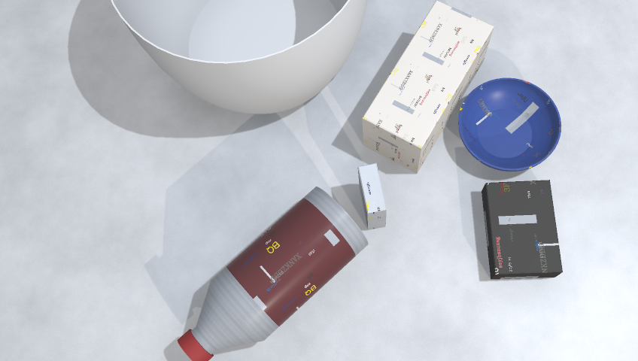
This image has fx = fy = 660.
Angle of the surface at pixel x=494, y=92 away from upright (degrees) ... 42
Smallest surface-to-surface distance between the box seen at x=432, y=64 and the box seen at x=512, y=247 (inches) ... 2.3
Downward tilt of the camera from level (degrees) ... 71
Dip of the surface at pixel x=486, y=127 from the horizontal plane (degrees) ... 0
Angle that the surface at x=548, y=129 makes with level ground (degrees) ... 48
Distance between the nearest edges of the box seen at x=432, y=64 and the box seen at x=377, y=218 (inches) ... 1.1
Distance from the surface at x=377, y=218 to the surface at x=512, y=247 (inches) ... 4.6
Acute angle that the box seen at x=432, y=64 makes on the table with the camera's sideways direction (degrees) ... 59
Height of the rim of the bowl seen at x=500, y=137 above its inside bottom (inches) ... 0.9
